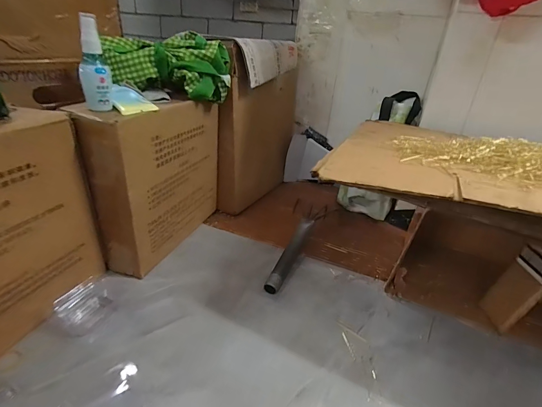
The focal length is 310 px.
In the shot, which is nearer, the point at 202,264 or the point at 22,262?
the point at 22,262

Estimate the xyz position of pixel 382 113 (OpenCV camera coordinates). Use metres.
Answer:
(0.273, -0.221, 0.768)

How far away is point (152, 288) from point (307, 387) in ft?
0.91

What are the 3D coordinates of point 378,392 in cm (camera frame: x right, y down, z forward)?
(13.7, 24.1, 40.0)

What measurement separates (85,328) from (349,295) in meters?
0.41

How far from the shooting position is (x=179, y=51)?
0.55 m

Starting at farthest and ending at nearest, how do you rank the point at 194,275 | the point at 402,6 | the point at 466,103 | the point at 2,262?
the point at 402,6, the point at 466,103, the point at 194,275, the point at 2,262

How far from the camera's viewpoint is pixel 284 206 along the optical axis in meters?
0.89

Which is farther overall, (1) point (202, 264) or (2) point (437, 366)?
(1) point (202, 264)

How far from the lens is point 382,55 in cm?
81.2

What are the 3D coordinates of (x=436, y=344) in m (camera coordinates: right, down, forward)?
(0.251, 0.213, 0.472)

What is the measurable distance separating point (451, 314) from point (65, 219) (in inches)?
24.60

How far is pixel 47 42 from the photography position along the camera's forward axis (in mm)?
589

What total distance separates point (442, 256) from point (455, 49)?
430 millimetres

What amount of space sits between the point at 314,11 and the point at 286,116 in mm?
282

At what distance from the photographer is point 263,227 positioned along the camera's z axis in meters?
0.81

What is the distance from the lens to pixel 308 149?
0.93m

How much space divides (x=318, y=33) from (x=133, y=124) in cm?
63.2

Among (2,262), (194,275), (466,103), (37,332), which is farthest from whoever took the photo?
(466,103)

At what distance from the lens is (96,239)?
50.9cm

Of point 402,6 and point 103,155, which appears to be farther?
point 402,6

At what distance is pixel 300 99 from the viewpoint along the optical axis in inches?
37.40

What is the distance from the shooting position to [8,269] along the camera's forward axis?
1.275ft
